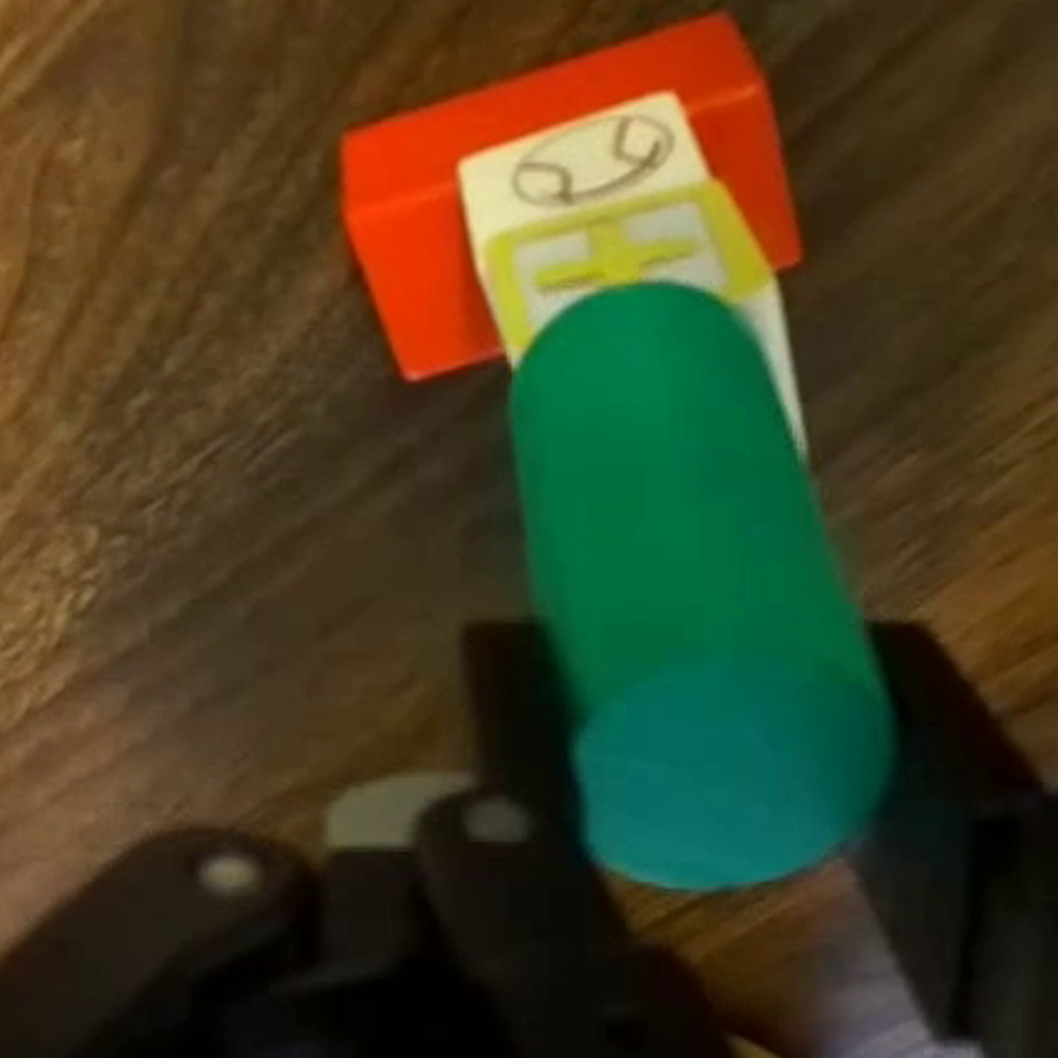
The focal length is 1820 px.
Planning a pinch grasp: is the green cylinder located at (684, 510) narrower than the 4 cm finger gap? -> Yes
Estimate the distance from the camera to the green cylinder located at (684, 510). Roughly is fine. -> 16 cm
